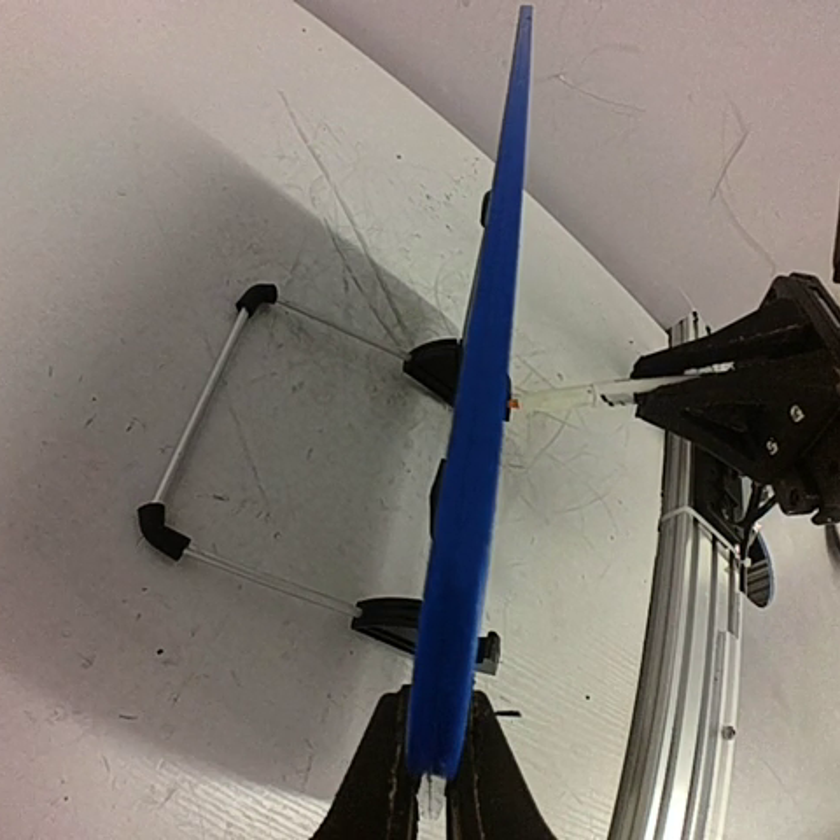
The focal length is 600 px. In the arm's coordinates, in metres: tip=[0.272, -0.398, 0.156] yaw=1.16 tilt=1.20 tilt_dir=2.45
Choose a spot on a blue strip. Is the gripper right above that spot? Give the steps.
Blue strip: pixel (459, 552)
Going straight down, the gripper lands at: (208, 746)
Error right in the picture ≈ -0.028 m (measured parallel to the ground, though from here the point appears right of the landing spot)
Error up in the picture ≈ 0.009 m
Picture right, in the arm's axes = (cos(yaw), sin(yaw)) = (cos(1.16), sin(1.16)) = (0.399, 0.917)
Picture up, in the arm's axes = (-sin(yaw), cos(yaw)) = (-0.917, 0.399)
Move = error right · picture right + error up · picture up = -0.028 · (0.399, 0.917) + 0.009 · (-0.917, 0.399) = (-0.019, -0.022) m
New position = tip + move = (0.272, -0.398) + (-0.019, -0.022) = (0.253, -0.420) m
Distance to move = √((-0.019)² + (-0.022)²) = 0.029 m
Lined up (within 0.02 m)? 0.029 ≥ 0.02, so no
